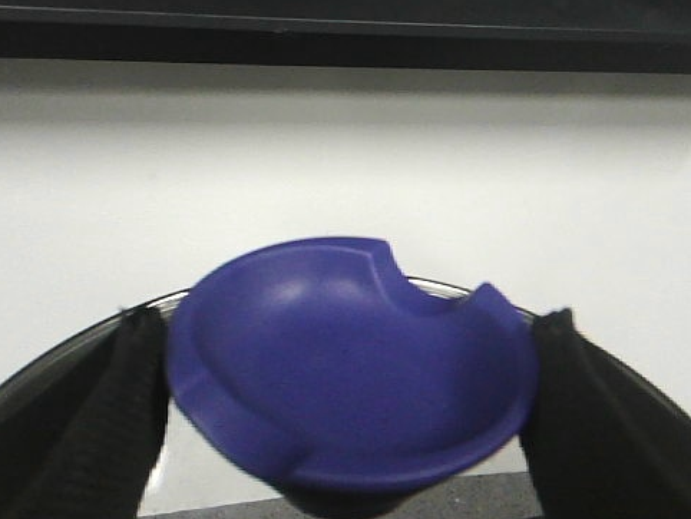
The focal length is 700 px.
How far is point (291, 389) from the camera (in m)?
0.116
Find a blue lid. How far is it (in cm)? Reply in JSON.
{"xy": [333, 376], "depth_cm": 11.9}
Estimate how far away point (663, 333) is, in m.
0.506
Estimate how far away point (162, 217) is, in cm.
40.5
